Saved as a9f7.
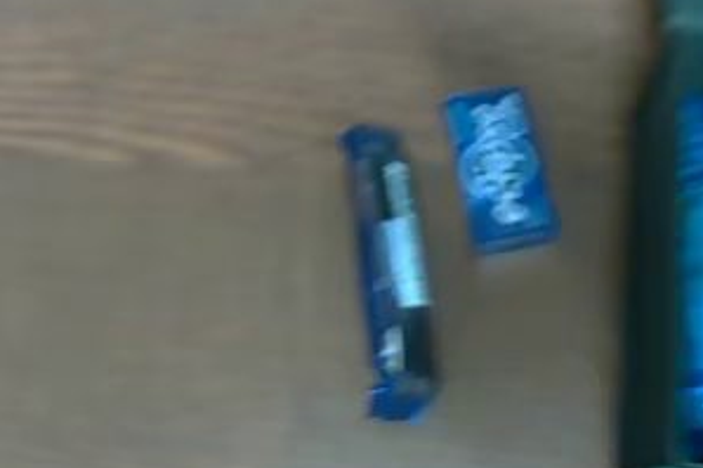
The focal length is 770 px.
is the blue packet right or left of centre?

right

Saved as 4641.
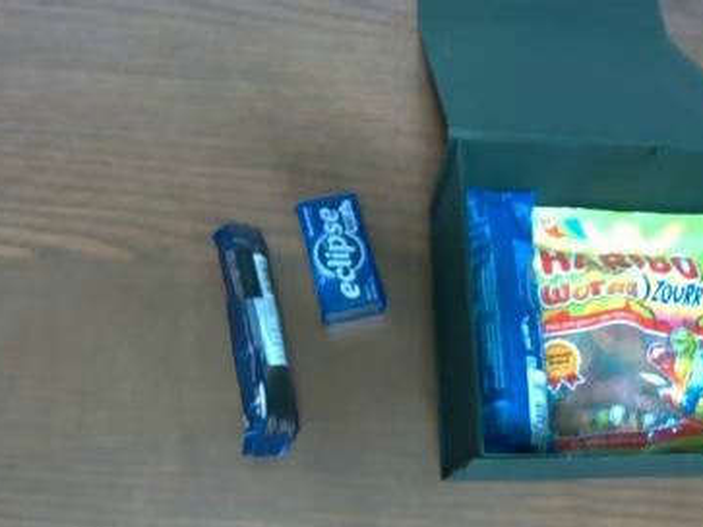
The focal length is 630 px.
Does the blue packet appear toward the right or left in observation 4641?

right

